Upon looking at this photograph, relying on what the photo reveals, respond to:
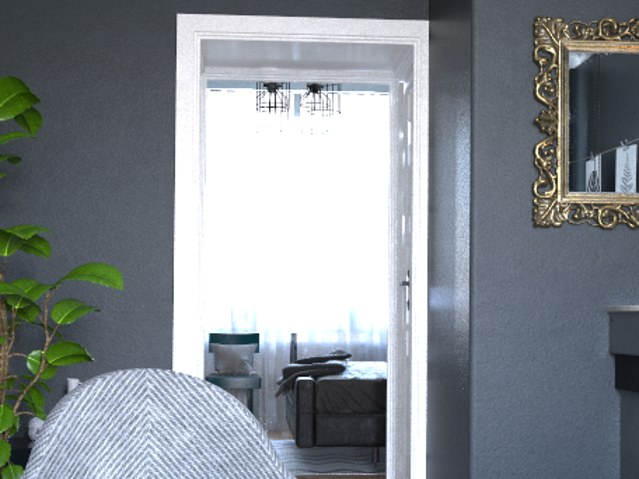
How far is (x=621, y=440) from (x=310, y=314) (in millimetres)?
5749

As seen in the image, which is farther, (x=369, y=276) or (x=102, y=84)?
(x=369, y=276)

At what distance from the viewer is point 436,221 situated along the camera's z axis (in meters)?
5.36

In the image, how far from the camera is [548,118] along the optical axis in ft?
14.9

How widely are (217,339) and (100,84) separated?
4629mm

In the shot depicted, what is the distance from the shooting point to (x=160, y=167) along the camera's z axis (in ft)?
18.4

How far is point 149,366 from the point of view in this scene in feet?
18.2

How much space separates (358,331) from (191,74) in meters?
4.85

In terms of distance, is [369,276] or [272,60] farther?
[369,276]

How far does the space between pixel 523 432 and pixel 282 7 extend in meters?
2.31

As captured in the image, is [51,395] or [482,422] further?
[51,395]

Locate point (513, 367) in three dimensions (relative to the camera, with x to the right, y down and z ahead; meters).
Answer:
(0.71, 0.47, 4.50)

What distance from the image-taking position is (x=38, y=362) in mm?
4529

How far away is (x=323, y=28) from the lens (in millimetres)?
5655

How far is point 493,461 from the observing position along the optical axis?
4.47 m

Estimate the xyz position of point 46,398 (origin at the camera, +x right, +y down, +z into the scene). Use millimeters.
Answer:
(-1207, 706, 5516)

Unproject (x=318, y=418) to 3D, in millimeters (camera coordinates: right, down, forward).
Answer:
(-4, 1055, 7299)

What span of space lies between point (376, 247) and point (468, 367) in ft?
18.7

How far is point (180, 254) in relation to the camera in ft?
18.2

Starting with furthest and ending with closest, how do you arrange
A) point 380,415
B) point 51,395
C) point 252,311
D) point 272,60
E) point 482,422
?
point 252,311, point 380,415, point 272,60, point 51,395, point 482,422

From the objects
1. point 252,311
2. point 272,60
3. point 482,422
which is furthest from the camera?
point 252,311

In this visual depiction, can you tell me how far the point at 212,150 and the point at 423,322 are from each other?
4.89 metres

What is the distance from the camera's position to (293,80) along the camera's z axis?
21.7 feet
